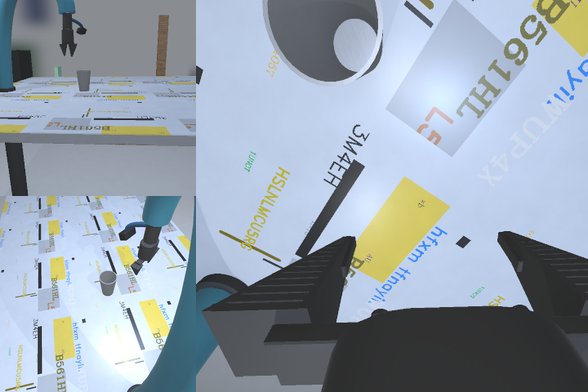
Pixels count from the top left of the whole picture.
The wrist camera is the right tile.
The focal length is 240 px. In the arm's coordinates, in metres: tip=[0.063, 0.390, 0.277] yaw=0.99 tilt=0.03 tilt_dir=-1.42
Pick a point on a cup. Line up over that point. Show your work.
Cup: pixel (326, 37)
Going straight down, the gripper lands at: (415, 150)
Error right in the picture ≈ -0.082 m
Error up in the picture ≈ 0.112 m
Picture right, in the arm's axes = (cos(yaw), sin(yaw)) = (cos(0.99), sin(0.99)) = (0.549, 0.836)
Picture up, in the arm's axes = (-sin(yaw), cos(yaw)) = (-0.836, 0.549)
Move = error right × picture right + error up × picture up = -0.082 × (0.549, 0.836) + 0.112 × (-0.836, 0.549) = (-0.139, -0.007) m
Target = tip + move = (0.063, 0.390) + (-0.139, -0.007) = (-0.076, 0.383) m
Distance to move = √((-0.139)² + (-0.007)²) = 0.139 m
Already lined up (within 0.02 m)? 0.139 ≥ 0.02, so no
